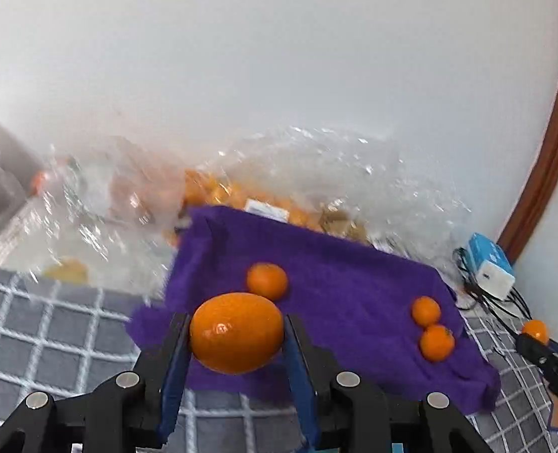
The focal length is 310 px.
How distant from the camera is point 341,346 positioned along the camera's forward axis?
0.927 feet

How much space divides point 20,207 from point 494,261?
845mm

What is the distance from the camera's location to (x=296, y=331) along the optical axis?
0.339 feet

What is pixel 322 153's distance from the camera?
405 mm

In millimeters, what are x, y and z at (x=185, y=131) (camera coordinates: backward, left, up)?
(-438, 139, 147)

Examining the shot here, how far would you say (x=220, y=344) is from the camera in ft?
0.321

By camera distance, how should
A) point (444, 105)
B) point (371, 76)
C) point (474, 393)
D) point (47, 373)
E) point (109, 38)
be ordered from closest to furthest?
point (47, 373)
point (474, 393)
point (109, 38)
point (371, 76)
point (444, 105)

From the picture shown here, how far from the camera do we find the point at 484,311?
432mm

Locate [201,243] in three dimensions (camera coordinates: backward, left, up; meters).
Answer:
(-0.295, 0.076, -0.017)

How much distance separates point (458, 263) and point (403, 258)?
226 mm

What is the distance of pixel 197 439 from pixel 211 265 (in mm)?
167

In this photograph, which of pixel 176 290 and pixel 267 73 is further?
pixel 267 73

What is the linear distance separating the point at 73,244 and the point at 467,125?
650 millimetres

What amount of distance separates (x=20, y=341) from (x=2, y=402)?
5.7 centimetres

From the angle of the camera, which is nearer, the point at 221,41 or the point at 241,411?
the point at 241,411

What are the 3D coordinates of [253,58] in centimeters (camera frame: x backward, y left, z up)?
(-39.9, 3.0, 24.5)

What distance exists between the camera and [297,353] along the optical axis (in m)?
0.092

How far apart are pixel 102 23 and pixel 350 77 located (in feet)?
1.262

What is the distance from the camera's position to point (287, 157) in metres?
0.428

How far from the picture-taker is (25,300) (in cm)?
19.0

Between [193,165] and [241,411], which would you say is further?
[193,165]

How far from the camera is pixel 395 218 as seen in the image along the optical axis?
0.468 m

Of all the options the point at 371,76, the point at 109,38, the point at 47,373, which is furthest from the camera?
the point at 371,76
